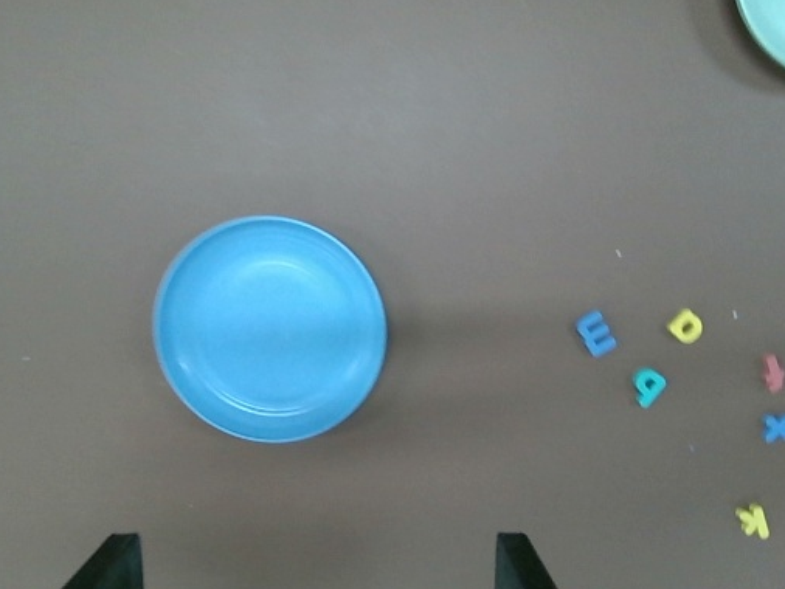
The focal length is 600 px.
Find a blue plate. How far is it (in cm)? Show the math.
Location: (270, 330)
Endpoints: (187, 247), (353, 412)
Span in the image = sqrt((353 - 187)^2 + (412 - 247)^2) = 234 px
Actual span ≈ 20.1 cm
Distance from the camera = focal length * actual span / span in the image = 600 * 20.1 / 234 = 51.5 cm
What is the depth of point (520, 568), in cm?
12.9
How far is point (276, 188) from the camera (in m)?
0.52
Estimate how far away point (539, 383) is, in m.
0.55
